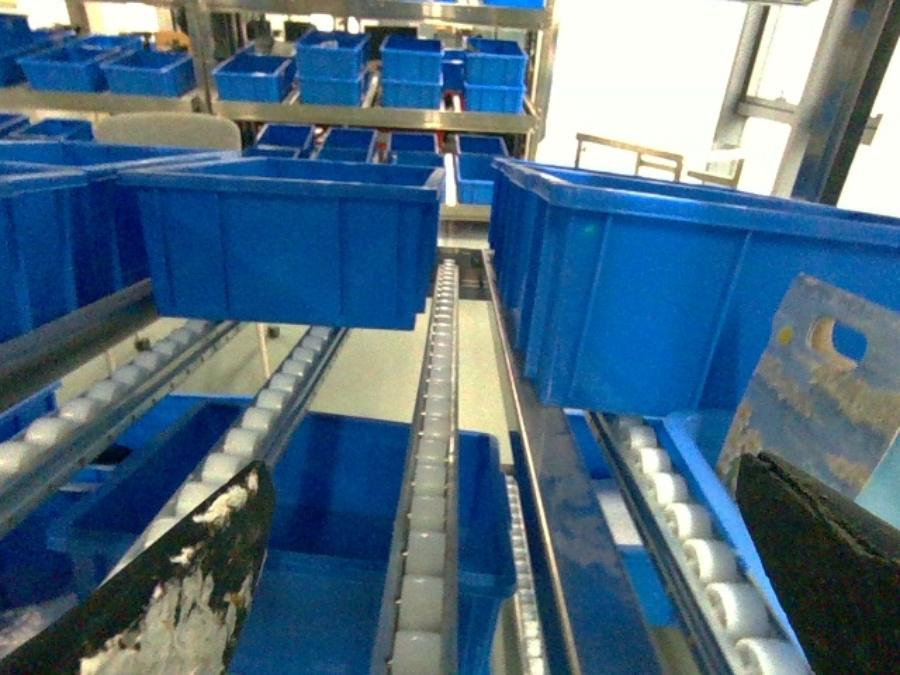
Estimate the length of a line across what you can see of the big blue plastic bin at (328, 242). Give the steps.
Real size ≈ 32.2 cm
Opposite edges: (147, 234), (435, 248)
Size in the image = √((435 − 147)² + (248 − 234)²) = 288 px
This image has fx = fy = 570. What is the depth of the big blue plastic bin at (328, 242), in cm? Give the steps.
Distance = focal length × real size ÷ size in the image = 570 × 32.2 ÷ 288 = 63.7 cm
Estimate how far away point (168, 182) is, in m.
0.60
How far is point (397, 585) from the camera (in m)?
0.31
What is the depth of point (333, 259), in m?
0.64
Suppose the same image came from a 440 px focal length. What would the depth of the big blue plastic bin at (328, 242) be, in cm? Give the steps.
Distance = focal length × real size ÷ size in the image = 440 × 32.2 ÷ 288 = 49.2 cm
